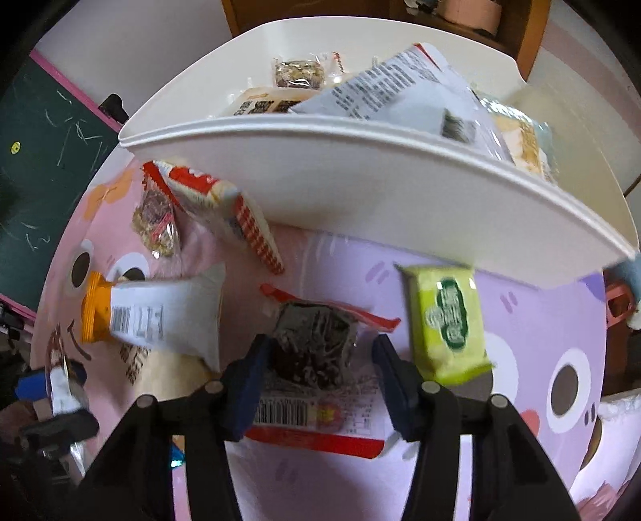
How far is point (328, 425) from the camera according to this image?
0.10 metres

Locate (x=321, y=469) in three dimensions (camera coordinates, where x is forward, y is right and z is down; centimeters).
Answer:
(10.2, 0.0, 10.4)

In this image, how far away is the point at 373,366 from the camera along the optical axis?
0.11 meters

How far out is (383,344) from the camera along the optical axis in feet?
0.34

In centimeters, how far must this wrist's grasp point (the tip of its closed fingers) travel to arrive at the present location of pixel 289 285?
3.8

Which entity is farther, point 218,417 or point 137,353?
point 137,353

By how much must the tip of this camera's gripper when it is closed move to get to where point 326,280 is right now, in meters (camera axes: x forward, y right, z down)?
(0.009, 0.002, -0.034)

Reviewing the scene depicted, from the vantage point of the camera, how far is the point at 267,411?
105 millimetres

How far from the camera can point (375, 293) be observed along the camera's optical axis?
13.4cm

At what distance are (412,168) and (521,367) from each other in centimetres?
13.9

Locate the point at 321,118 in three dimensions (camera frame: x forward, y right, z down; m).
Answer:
(0.063, 0.000, -0.047)

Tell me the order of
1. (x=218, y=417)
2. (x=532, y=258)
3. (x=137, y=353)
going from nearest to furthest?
(x=218, y=417) → (x=532, y=258) → (x=137, y=353)

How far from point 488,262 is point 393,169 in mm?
84

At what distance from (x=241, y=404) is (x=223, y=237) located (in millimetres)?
101

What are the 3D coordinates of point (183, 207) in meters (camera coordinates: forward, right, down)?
(0.123, -0.080, -0.040)

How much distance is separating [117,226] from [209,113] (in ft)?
0.46

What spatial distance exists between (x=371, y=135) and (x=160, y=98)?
142 millimetres

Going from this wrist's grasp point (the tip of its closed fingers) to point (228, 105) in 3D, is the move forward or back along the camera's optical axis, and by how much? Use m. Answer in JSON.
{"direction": "forward", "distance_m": 0.034}

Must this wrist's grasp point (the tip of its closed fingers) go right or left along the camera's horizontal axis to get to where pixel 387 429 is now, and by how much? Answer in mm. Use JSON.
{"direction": "right", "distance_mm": 33}

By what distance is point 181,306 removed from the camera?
0.10 metres

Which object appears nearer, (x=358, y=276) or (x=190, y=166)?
(x=190, y=166)

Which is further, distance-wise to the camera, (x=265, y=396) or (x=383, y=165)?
(x=265, y=396)

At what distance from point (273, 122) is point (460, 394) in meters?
0.15

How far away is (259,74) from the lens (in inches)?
7.14

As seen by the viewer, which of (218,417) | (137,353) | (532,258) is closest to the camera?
(218,417)

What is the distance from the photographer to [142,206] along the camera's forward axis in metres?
0.13

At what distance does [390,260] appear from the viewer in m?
0.14
